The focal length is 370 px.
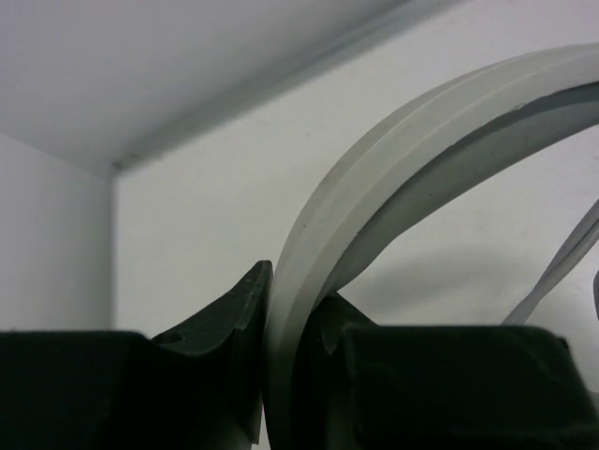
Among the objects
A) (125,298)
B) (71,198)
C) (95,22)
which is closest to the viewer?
(95,22)

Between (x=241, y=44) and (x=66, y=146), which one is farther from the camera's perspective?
(x=66, y=146)

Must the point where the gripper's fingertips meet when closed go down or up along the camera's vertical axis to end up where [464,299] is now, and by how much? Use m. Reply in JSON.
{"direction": "down", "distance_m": 0.044}

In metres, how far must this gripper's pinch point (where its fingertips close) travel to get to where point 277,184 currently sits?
0.276

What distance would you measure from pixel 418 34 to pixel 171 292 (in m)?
0.411

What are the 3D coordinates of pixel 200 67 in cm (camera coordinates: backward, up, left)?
(-48.7, 21.3, 13.2)

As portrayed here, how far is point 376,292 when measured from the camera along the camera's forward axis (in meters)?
0.329

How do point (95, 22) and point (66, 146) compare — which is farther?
point (66, 146)

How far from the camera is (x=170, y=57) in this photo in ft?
1.533

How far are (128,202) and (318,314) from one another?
1.679ft

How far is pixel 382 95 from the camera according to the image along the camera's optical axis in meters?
0.390

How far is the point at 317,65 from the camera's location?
1.510 feet

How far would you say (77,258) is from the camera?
0.529 metres

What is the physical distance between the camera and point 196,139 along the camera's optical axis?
0.506 metres

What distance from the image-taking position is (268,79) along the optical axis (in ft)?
1.656

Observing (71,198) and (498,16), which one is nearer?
(498,16)

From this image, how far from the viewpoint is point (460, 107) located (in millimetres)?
78

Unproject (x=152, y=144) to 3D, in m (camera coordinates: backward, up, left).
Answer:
(-0.564, 0.127, 0.229)

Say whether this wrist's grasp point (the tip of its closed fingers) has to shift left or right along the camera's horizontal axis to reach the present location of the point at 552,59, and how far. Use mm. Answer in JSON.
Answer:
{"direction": "right", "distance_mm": 61}

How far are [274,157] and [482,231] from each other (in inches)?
9.42

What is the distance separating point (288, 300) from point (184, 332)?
0.025 meters

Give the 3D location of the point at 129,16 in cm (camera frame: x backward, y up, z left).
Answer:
(-41.3, 24.1, 19.4)

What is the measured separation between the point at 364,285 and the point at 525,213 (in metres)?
0.148

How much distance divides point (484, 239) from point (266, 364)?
26.8cm

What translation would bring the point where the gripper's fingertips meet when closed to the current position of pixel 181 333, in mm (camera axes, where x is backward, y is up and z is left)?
(74, -6, 19)

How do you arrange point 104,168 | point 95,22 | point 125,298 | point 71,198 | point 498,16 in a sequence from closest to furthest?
point 498,16, point 95,22, point 125,298, point 71,198, point 104,168

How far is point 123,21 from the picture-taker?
41.6cm
